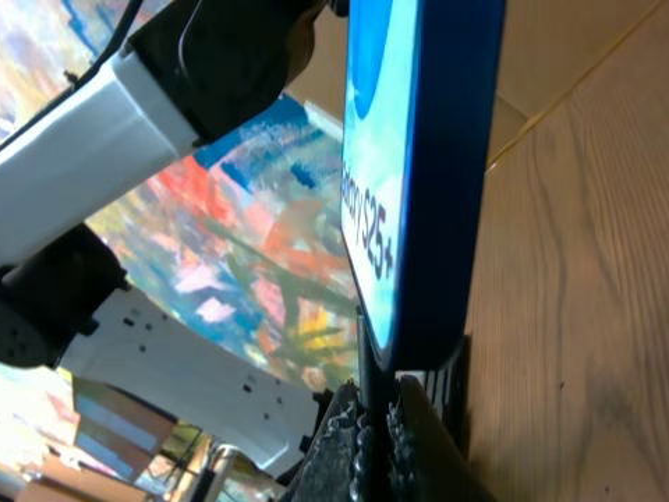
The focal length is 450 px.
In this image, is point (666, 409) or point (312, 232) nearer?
point (666, 409)

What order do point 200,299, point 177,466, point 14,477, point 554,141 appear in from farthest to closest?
1. point 14,477
2. point 177,466
3. point 200,299
4. point 554,141

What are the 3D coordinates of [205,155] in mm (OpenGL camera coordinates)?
(-268, 201, -970)

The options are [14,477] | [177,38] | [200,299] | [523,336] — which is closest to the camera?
[177,38]

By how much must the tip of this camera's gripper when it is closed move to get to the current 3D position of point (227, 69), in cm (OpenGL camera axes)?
(-5.4, 11.6, -11.0)

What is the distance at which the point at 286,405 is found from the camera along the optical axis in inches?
15.06

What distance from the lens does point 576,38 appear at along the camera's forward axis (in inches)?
24.37

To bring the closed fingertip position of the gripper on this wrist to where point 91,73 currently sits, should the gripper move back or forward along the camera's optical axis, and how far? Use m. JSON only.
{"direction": "forward", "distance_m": 0.145}

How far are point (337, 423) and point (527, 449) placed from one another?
37.2 centimetres

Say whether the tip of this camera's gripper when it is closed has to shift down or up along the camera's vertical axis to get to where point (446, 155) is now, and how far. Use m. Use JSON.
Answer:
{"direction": "up", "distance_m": 0.046}

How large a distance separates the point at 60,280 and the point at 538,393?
39.9 cm

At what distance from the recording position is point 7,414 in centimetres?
256.2

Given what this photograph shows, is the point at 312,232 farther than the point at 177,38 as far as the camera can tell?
Yes

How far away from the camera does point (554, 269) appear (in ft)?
1.553

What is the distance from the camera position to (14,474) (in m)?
3.423

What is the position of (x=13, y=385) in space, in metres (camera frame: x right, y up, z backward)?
(-1.518, -0.638, -2.243)

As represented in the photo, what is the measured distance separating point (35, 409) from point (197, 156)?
2121mm

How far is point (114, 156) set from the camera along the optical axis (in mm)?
246

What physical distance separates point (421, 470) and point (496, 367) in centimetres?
45.7

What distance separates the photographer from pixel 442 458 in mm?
63

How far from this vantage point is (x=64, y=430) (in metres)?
2.504

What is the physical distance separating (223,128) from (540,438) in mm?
348

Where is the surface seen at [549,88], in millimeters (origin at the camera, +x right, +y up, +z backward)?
(333, 251, -673)

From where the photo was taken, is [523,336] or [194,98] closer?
[194,98]

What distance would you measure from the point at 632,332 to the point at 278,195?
0.760m

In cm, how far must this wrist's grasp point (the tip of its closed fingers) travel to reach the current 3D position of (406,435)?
2.5

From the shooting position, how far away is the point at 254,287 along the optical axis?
4.034ft
